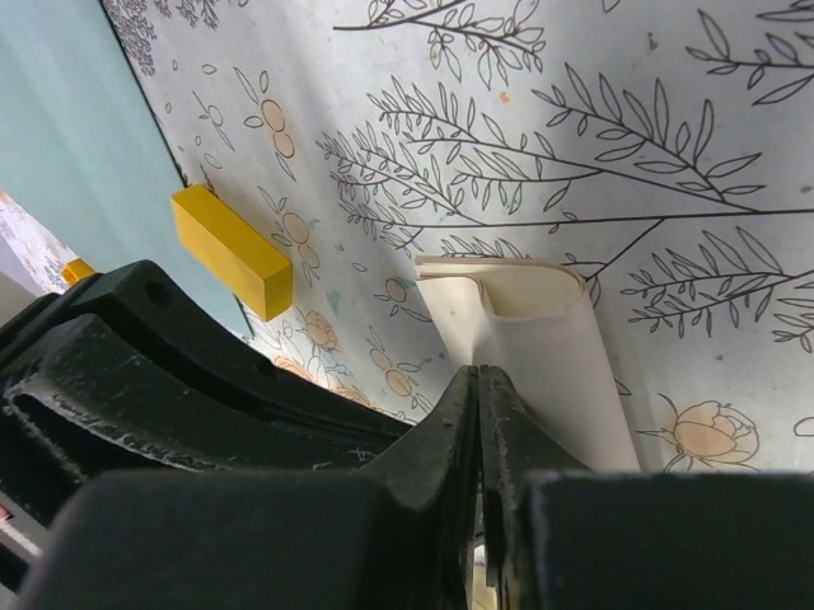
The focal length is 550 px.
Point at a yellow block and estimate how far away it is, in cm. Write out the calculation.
Position in the image: (221, 240)
Endpoints: (173, 195), (290, 304)
Span in the image = sqrt((290 - 173)^2 + (304 - 195)^2) = 160 px
Physical span: about 5.6 cm
Depth = focal length * physical span / span in the image = 550 * 5.6 / 160 = 19.2 cm
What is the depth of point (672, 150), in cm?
9.0
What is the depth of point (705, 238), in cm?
9.4
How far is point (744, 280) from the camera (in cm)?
9.4
